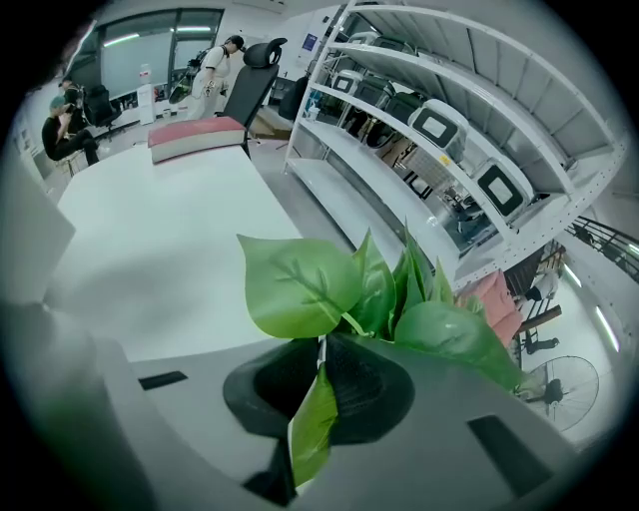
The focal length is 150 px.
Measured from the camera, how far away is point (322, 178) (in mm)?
1674

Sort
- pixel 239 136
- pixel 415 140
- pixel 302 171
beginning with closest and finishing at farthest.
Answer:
1. pixel 239 136
2. pixel 415 140
3. pixel 302 171

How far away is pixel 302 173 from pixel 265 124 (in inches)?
69.28

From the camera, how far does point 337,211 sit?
4.742 feet

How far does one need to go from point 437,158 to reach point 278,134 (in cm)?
253.9

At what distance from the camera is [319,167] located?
1.787 meters

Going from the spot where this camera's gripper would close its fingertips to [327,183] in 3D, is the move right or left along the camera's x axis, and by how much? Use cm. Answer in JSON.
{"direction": "right", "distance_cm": 8.6}

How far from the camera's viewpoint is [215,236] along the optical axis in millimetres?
223

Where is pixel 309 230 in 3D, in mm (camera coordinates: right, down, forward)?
(-117, -257, 1431)

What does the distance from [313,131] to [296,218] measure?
866 mm

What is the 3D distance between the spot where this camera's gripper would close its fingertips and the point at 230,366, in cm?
14.0

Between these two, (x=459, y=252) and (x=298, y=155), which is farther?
(x=298, y=155)

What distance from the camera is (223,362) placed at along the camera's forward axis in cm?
14.5

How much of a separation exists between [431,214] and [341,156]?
0.951 m

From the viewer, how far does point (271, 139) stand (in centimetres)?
211.2

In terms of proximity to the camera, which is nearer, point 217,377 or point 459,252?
point 217,377

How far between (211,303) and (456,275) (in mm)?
1244

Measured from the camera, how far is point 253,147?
1832mm

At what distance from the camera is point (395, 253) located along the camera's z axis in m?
1.438

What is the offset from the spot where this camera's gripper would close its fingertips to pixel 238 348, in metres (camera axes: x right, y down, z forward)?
(-0.099, 0.064, 0.054)

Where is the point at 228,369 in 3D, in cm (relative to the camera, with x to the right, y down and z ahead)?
(-11.5, 14.0, 14.3)

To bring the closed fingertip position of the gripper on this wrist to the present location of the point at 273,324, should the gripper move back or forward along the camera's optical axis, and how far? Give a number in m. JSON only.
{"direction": "back", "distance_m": 0.020}

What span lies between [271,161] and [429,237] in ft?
6.670

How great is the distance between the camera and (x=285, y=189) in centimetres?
159.5

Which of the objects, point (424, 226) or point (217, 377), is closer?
point (217, 377)

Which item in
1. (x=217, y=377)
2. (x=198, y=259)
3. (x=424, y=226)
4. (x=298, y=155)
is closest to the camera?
(x=217, y=377)

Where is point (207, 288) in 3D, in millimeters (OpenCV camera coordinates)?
(-162, 46, 182)
